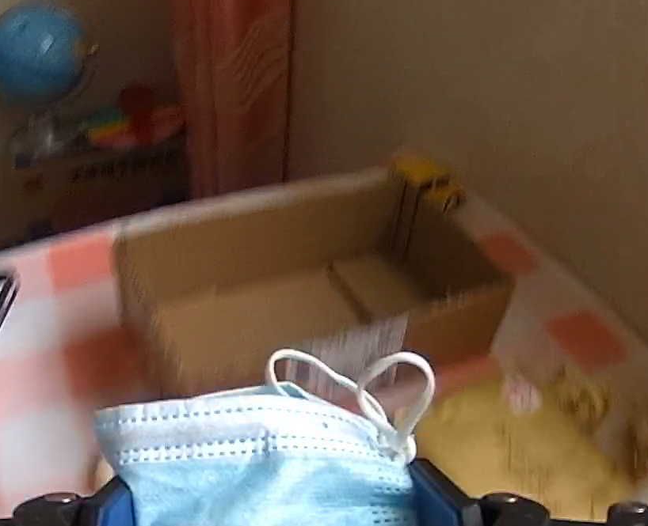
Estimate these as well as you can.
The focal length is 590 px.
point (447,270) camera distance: 42.5 cm.
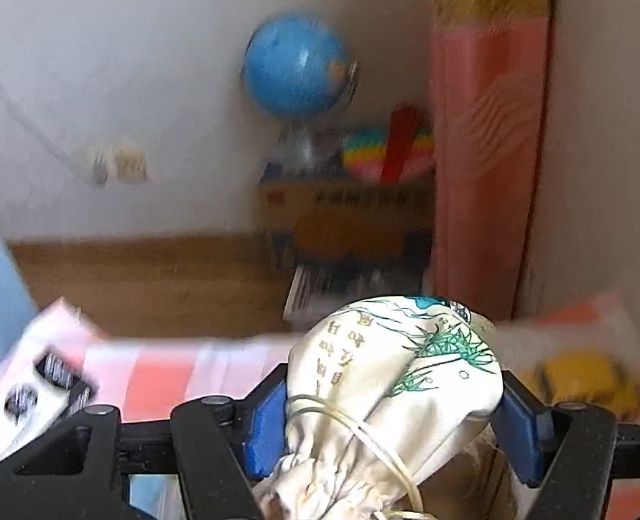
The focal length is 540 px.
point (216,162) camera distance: 123.2 cm.
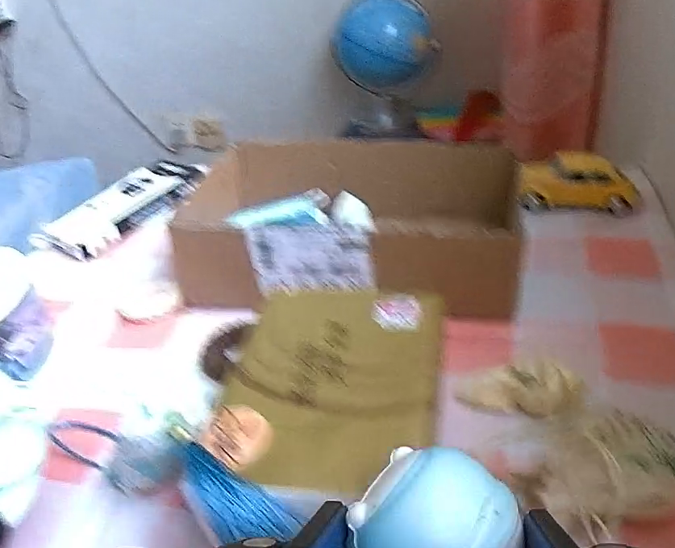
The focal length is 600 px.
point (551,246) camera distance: 43.8 cm.
